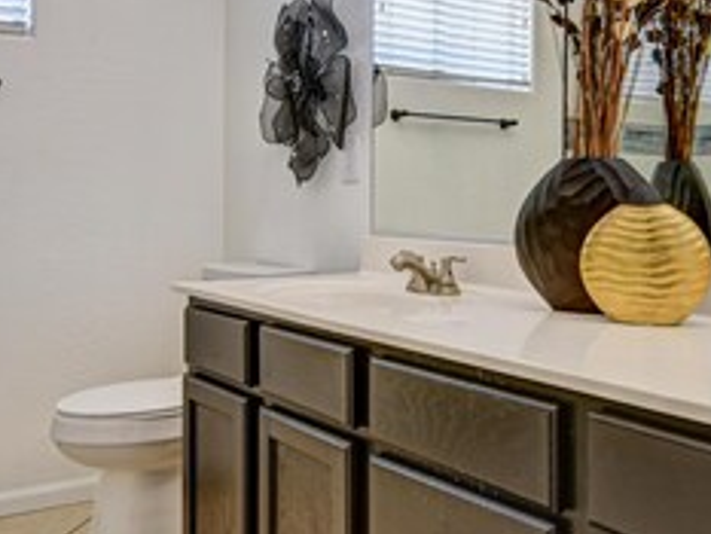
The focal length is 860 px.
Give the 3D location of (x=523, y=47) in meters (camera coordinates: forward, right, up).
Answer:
(1.91, 0.38, 0.51)

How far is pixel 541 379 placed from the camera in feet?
3.65

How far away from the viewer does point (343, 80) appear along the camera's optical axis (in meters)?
2.42

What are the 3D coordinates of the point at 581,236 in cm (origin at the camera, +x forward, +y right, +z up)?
(152, 40, 6)

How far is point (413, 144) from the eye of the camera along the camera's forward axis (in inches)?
88.8

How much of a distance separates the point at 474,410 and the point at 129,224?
2048 mm

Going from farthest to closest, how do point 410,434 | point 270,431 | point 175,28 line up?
point 175,28, point 270,431, point 410,434

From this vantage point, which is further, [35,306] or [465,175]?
[35,306]

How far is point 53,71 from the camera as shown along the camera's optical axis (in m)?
2.82

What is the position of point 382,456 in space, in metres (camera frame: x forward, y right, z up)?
(1.45, 0.05, -0.29)

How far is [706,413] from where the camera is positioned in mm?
898

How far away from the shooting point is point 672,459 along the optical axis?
952mm

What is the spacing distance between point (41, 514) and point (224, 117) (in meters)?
1.43

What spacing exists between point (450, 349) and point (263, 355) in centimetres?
60

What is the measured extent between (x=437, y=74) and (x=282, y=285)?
66 centimetres

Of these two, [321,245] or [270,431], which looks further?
[321,245]

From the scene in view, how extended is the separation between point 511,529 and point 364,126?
1.44 metres

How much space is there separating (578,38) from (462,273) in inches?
25.4

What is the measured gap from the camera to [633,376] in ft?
3.38

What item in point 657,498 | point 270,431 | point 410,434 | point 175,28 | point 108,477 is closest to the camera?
point 657,498

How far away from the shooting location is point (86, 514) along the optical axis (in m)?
2.91

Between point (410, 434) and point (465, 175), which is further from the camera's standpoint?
point (465, 175)

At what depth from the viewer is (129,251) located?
3029 mm
